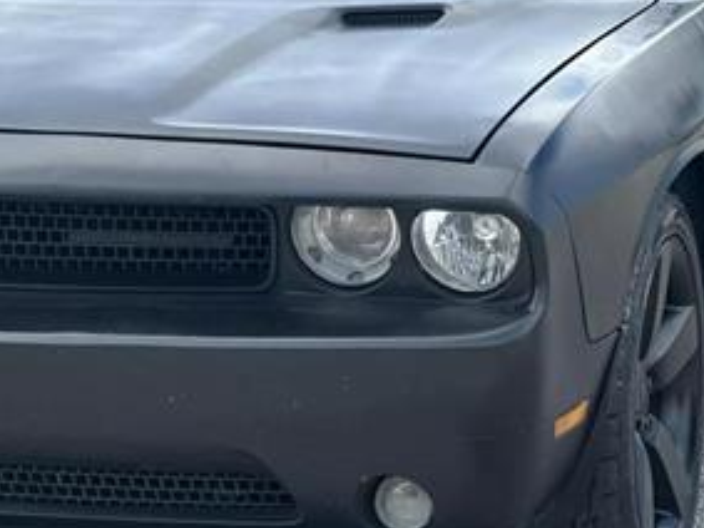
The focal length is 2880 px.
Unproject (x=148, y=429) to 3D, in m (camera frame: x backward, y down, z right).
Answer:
(-4.28, 0.25, -0.30)

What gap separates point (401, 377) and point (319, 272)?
8.5 inches

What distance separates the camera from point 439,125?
4.42 m

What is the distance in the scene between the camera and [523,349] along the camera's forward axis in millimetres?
4242

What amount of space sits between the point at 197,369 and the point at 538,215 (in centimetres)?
55

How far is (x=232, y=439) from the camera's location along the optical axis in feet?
14.0

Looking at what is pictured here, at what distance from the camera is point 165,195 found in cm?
428

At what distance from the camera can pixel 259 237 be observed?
4.33 metres

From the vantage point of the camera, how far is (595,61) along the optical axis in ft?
15.9

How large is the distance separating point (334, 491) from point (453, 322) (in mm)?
318

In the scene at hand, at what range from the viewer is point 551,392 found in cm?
430

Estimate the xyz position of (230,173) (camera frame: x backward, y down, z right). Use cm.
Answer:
(-429, -14, -18)

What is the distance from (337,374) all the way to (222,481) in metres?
0.33

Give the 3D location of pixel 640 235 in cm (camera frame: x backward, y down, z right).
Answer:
(-461, -5, 46)

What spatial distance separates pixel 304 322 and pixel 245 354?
0.11 metres

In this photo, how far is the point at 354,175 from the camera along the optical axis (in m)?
4.27

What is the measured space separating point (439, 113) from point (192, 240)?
1.47 ft

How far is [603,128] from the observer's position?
15.0 feet
